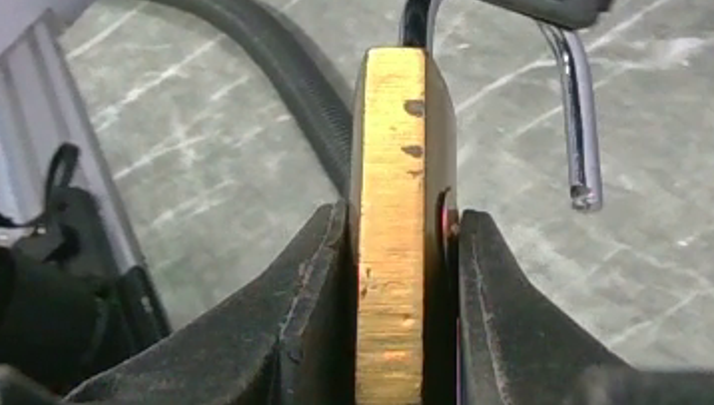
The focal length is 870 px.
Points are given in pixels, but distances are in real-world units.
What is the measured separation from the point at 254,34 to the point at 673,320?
274 millimetres

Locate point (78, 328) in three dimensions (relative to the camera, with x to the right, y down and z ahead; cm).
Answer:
(-13.4, 6.0, 44.4)

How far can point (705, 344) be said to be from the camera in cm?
29.1

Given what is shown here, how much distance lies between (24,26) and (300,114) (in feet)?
1.127

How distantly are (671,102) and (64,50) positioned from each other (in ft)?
1.496

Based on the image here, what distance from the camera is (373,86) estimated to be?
4.85 inches

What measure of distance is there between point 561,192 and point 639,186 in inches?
1.29

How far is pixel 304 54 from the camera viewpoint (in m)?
0.459

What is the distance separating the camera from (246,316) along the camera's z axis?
96 mm

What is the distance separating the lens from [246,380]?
75 millimetres

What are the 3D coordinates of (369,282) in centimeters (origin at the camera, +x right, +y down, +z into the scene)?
(0.2, 1.0, 10.8)

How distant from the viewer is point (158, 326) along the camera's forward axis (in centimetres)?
45.6

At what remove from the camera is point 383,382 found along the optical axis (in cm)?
7.7

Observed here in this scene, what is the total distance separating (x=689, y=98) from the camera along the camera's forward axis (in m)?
0.330

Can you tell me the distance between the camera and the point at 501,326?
91mm

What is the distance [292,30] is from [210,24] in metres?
0.077

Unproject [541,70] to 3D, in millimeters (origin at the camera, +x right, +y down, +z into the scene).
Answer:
(83, -59, 379)

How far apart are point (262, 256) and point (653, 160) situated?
19.7cm
